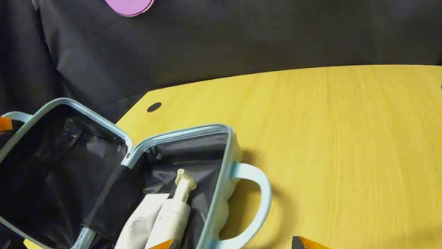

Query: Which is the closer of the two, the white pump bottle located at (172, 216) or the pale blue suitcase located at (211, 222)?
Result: The closer one is the pale blue suitcase.
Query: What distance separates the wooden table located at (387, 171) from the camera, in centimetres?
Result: I'd say 30.4 centimeters.
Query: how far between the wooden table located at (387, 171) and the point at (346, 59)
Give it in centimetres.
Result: Roughly 44.2 centimeters in a straight line.
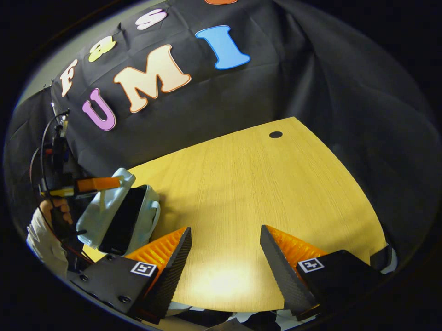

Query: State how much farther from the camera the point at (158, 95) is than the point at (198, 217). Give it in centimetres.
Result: Depth difference is 24.1 centimeters.
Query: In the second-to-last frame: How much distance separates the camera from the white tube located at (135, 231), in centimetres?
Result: 34.1 centimeters, roughly.
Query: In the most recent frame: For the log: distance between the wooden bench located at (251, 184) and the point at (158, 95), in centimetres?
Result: About 66.8 centimeters apart.
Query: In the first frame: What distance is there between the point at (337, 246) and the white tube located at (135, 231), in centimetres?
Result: Looks like 31.3 centimeters.
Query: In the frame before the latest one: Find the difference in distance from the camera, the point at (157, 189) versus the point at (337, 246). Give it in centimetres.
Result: By about 18.6 centimeters.
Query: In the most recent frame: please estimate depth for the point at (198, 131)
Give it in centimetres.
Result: 76.8 centimeters or so.
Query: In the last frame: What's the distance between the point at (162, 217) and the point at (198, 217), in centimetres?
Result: roughly 13.8 centimeters
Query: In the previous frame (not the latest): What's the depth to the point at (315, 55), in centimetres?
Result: I'd say 63.8 centimeters.
